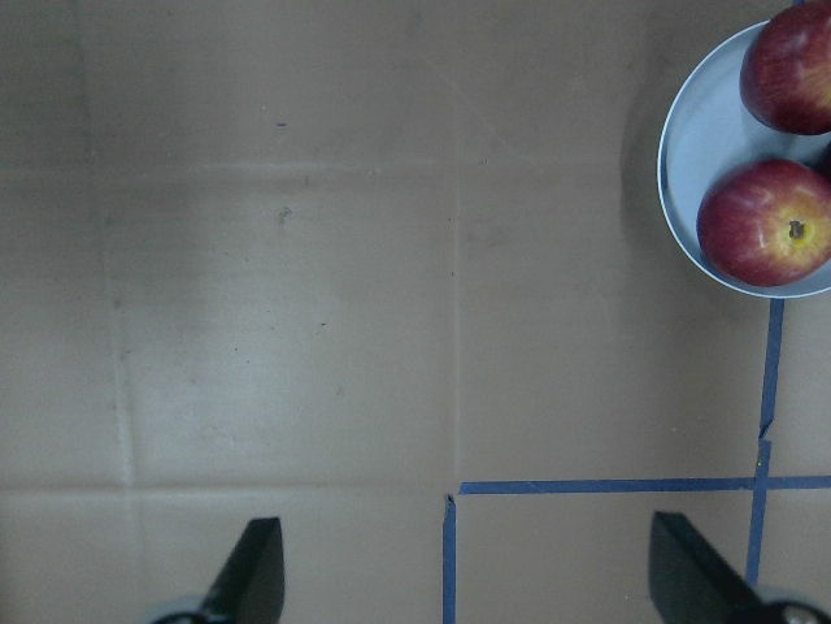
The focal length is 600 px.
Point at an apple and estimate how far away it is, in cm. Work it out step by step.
Pixel: (762, 226)
Edges: (763, 160), (763, 286)
Span in the image = 286 − 160 = 126 px
Real span ≈ 7.8 cm
Distance = focal length × real span / span in the image = 600 × 7.8 / 126 = 37.1 cm
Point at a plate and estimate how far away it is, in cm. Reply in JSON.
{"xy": [710, 135], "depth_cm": 40.8}
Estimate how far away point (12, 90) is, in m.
0.409
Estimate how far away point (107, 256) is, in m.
0.427
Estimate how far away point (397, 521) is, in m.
0.460
